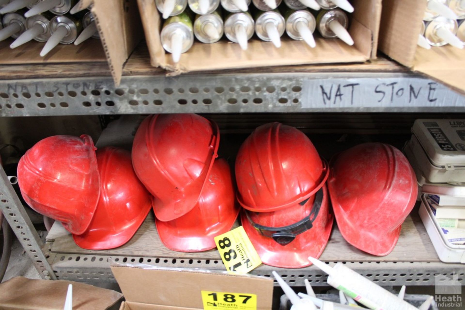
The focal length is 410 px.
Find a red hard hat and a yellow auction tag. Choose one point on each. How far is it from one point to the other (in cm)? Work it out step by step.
Red hard hat: at (371, 195), depth: about 94.2 cm
Yellow auction tag: at (237, 251), depth: about 97.3 cm
Gap in the image plane: about 33.7 cm
Depth gap = 97.3 - 94.2 = 3.1 cm
Distance = sqrt(gap in the image plane^2 + depth gap^2) = sqrt(33.7^2 + 3.1^2) = 33.8 cm
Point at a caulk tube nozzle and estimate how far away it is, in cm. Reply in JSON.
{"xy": [176, 46], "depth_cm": 65.5}
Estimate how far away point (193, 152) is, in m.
0.94
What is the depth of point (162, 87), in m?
0.69
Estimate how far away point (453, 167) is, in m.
0.93
